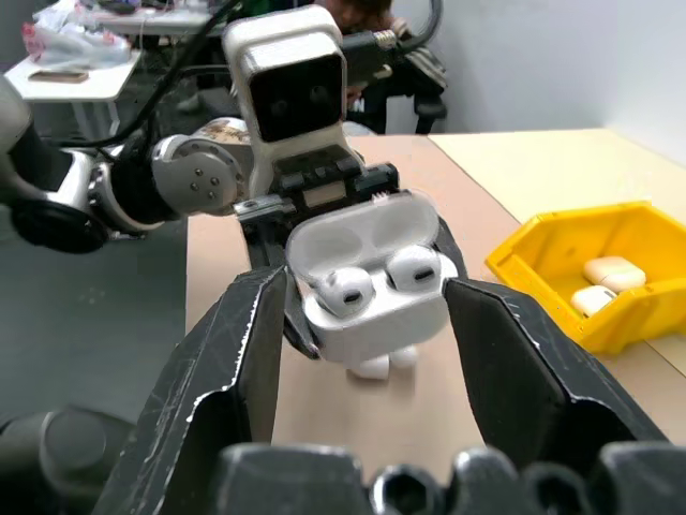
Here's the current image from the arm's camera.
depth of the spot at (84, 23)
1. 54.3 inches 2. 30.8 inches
1.
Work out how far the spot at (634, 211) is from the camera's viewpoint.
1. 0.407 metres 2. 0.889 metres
1.
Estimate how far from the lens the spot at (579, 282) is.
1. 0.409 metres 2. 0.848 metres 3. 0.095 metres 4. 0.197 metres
1.
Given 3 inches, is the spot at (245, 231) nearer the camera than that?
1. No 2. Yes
1.
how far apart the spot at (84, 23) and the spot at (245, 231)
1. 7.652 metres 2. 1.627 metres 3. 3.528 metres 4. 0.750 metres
2.
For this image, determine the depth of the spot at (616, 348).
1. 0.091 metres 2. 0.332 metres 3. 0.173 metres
2.
